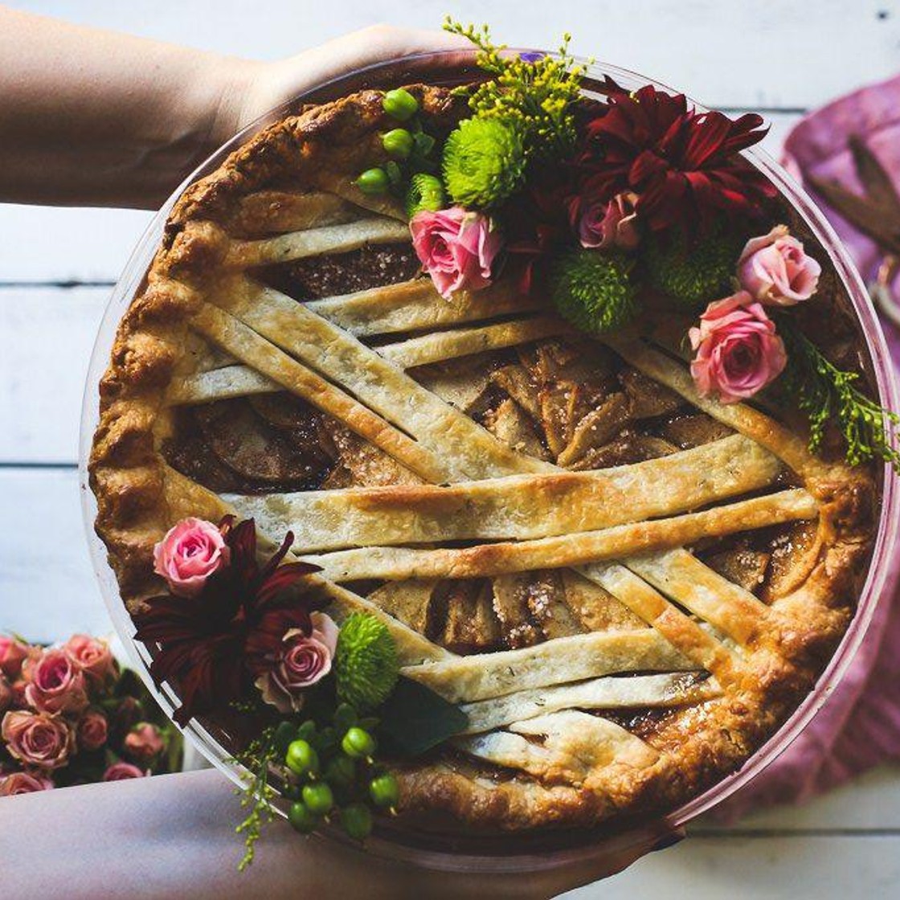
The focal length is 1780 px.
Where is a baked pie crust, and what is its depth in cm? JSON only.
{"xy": [480, 489], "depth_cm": 59.4}
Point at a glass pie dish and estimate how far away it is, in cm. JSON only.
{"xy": [534, 840], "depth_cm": 60.2}
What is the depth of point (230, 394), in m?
0.599
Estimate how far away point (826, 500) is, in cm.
59.6
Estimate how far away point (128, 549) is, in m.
0.588
